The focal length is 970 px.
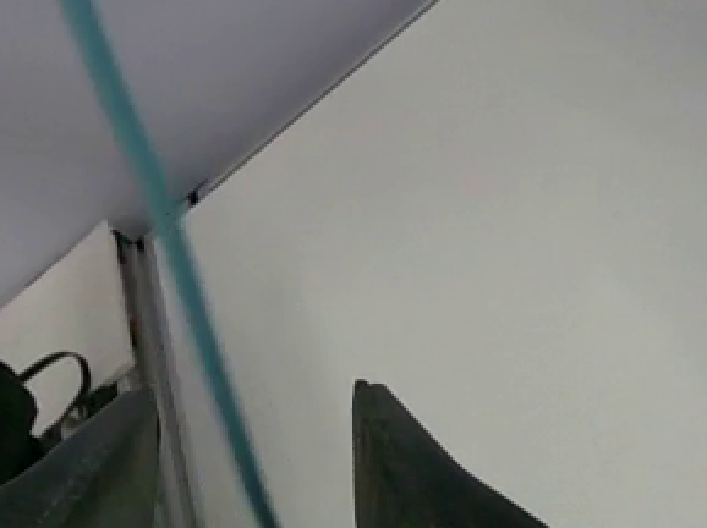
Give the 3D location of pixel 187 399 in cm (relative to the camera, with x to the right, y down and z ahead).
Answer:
(-10.4, 8.5, 59.7)

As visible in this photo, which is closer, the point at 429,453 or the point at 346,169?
the point at 429,453

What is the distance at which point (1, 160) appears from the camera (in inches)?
29.00

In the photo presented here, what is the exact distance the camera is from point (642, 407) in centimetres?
40.5

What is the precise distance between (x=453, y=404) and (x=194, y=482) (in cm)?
17.3

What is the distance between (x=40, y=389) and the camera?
2.299 feet

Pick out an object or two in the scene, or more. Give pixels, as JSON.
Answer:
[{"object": "thin blue cable", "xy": [77, 30]}]

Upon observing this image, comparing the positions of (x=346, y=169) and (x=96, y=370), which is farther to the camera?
(x=96, y=370)

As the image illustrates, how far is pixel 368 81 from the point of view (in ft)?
2.205

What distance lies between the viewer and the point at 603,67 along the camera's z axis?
1.760ft

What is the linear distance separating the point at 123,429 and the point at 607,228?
15.05 inches

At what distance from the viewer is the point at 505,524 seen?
9.2 cm

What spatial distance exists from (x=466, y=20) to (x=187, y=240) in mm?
250

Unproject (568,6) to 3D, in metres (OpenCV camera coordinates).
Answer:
(0.127, -0.153, 0.586)

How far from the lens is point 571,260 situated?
18.60 inches

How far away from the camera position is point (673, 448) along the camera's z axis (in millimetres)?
385

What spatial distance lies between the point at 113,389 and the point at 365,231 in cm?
20.7

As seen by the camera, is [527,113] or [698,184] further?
[527,113]
